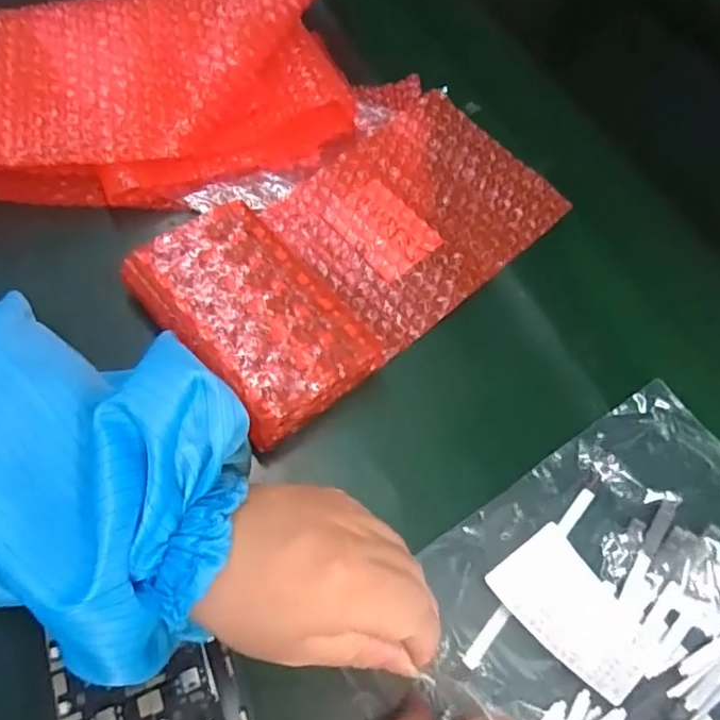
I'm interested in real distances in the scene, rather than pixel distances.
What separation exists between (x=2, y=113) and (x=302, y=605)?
1.223 feet

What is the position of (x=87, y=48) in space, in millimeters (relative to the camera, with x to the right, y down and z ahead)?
(-197, -226, 408)

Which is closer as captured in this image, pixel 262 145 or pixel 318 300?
pixel 318 300

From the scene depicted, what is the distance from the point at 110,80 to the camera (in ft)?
1.307

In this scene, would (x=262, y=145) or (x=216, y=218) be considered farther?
(x=262, y=145)

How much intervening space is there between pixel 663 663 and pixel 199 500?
0.753 ft

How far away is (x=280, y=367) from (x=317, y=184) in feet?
0.510

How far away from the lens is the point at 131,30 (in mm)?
411

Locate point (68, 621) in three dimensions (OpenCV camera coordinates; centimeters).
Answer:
(-8.7, 7.7, 18.5)

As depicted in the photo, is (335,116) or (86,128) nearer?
(86,128)

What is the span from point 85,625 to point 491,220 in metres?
0.340

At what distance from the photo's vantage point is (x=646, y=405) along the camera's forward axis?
0.356 metres

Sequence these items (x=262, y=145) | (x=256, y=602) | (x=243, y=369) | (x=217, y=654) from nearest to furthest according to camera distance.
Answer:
(x=256, y=602), (x=217, y=654), (x=243, y=369), (x=262, y=145)

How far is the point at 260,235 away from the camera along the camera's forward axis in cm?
37.0

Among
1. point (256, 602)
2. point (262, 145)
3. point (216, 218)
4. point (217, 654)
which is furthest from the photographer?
point (262, 145)

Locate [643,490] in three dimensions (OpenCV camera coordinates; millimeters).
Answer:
(150, 67, 335)

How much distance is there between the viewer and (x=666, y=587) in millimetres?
314

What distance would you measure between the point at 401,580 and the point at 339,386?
0.130 meters

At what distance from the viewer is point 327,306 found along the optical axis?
0.349 metres

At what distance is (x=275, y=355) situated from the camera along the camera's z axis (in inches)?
12.96

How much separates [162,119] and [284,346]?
189 mm

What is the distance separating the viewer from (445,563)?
30.7 centimetres

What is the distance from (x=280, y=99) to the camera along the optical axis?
419mm
